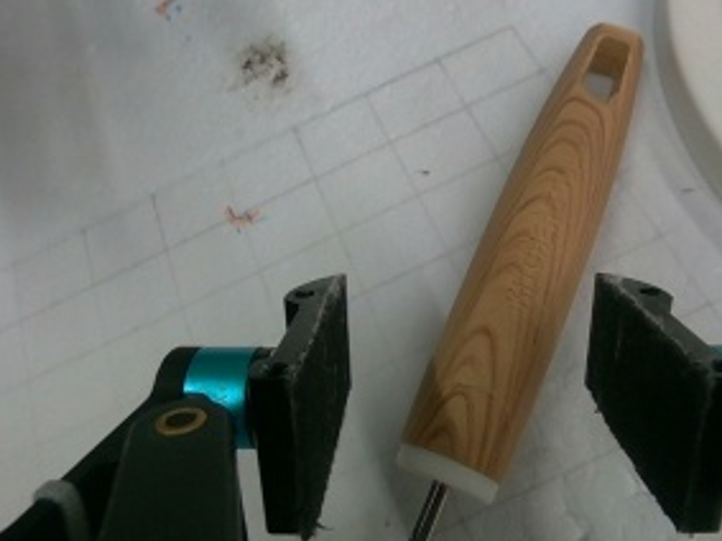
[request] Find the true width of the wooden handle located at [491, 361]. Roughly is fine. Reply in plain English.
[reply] The real width of the wooden handle located at [491, 361] is roughly 2 cm.
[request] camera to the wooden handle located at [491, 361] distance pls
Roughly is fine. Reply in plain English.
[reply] In camera coordinates, the wooden handle located at [491, 361] has a depth of 11 cm.
